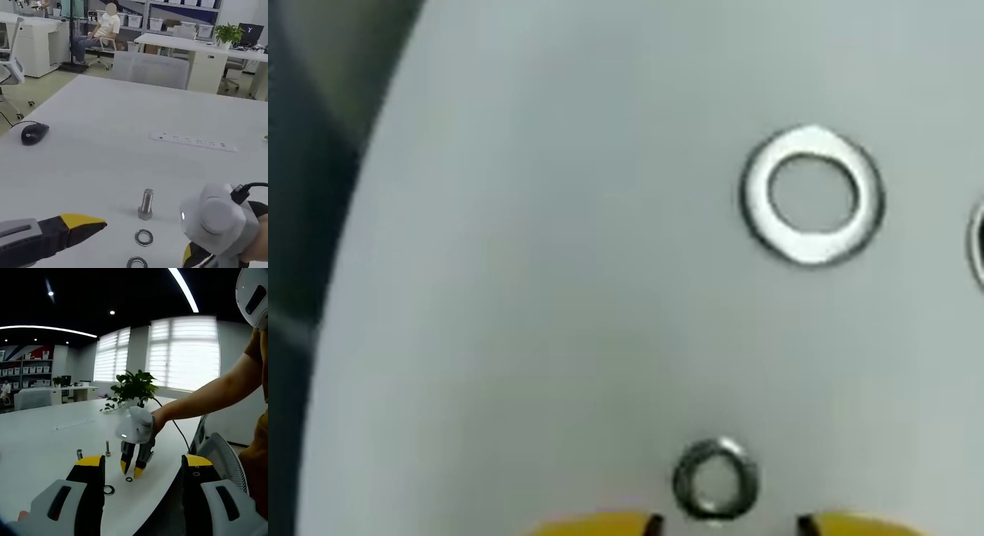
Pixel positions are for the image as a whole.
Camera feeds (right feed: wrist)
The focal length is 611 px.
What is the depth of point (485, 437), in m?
0.133
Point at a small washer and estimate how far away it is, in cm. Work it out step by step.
Location: (714, 479)
Opposite edges: (671, 478), (758, 478)
Apparent size = 758 - 671 = 87 px
True size ≈ 1.9 cm
Distance from the camera = focal length * true size / apparent size = 611 * 1.9 / 87 = 13.3 cm
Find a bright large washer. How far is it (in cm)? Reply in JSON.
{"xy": [809, 195], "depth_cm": 15.0}
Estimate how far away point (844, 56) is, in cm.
16.2
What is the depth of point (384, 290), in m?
0.143
